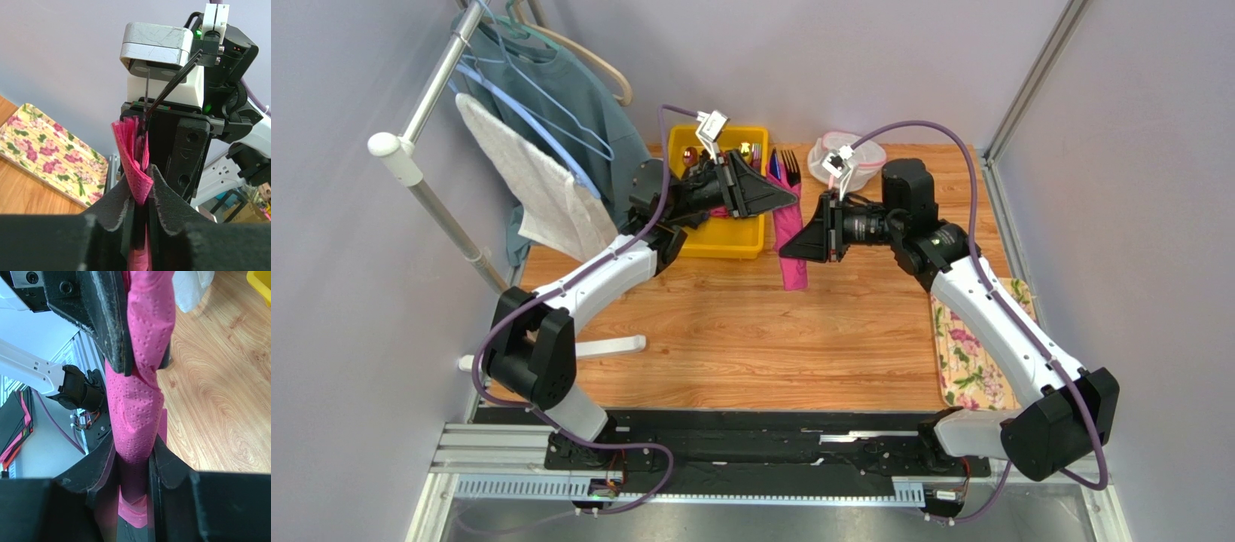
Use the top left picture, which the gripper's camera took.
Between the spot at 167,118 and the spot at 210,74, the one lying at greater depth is the spot at 210,74.
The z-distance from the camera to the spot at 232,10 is 611 mm.
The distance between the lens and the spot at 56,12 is 613 mm.
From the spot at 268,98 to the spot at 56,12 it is 653 mm.
